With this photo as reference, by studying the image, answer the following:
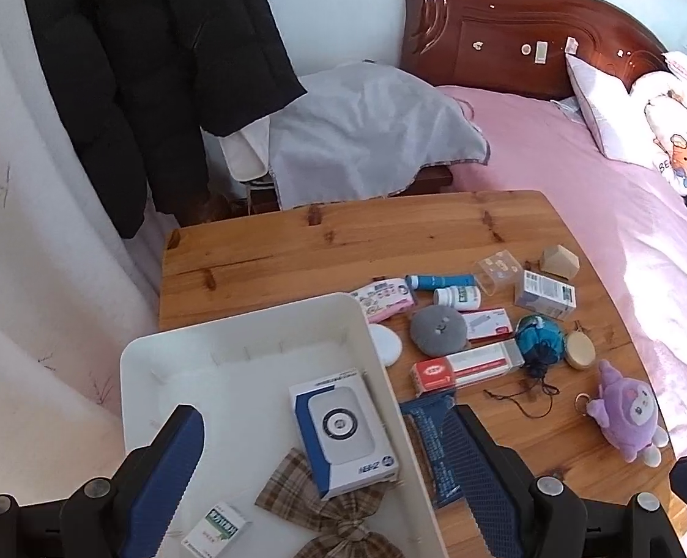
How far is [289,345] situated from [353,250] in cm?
17.6

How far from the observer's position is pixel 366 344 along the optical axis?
37.7 cm

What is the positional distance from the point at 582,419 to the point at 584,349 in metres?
0.094

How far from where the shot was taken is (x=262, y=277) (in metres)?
0.509

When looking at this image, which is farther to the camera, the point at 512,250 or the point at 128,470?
the point at 512,250

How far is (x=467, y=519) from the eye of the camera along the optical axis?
0.318 metres

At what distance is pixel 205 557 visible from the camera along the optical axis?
0.273 metres

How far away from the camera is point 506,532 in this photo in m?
0.075

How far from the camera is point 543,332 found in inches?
16.29

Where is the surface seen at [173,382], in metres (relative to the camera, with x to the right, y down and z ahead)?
(-0.199, 0.120, 0.396)

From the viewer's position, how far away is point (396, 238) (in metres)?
0.545

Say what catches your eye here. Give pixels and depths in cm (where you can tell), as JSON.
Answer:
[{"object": "plaid bow", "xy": [337, 533], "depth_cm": 29.9}, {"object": "white tray", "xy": [172, 343]}]

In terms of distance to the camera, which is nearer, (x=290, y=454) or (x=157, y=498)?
(x=157, y=498)

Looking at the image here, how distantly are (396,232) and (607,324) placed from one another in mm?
357

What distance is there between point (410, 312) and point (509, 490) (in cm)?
37.8

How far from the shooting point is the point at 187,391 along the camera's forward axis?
1.287 ft

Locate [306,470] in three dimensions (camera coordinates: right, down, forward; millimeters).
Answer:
(-35, 190, 337)

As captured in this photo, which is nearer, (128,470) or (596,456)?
(128,470)
